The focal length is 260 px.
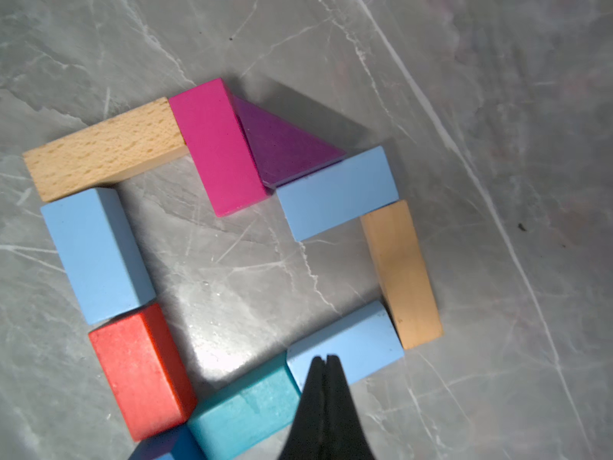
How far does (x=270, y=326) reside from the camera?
0.155m

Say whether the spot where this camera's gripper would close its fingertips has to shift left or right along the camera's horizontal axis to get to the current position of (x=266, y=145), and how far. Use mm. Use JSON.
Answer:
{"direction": "left", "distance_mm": 21}

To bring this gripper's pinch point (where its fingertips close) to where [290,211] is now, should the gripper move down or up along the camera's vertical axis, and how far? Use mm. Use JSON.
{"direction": "up", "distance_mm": 59}

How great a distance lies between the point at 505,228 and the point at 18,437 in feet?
1.016

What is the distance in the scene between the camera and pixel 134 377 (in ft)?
0.454

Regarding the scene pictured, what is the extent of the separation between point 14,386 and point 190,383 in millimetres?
98

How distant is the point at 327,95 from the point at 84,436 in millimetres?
234

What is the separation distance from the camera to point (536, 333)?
0.162 m

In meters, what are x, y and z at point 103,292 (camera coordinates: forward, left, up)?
(0.135, 0.104, -0.030)

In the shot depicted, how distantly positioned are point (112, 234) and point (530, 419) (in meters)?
0.271

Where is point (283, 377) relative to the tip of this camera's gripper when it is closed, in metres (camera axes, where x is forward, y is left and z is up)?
(0.048, 0.015, -0.026)

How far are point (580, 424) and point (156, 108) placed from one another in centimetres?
31.3

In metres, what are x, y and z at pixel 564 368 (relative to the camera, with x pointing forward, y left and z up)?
(0.165, -0.168, -0.084)

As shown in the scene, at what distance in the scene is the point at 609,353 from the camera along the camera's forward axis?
6.52 inches

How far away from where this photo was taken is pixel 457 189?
6.08 inches

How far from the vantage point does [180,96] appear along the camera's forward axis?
0.423 feet

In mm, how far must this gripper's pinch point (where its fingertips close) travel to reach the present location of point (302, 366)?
52

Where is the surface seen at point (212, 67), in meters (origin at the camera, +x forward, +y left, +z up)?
(0.145, 0.052, 0.085)

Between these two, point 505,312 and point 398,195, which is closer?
point 398,195

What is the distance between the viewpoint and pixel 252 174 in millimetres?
134

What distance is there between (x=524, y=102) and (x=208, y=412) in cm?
24.9

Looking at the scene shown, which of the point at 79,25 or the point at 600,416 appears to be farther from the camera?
the point at 600,416

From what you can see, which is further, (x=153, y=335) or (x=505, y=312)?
(x=505, y=312)

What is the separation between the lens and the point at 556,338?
0.163 meters

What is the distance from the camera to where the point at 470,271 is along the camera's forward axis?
6.21 inches
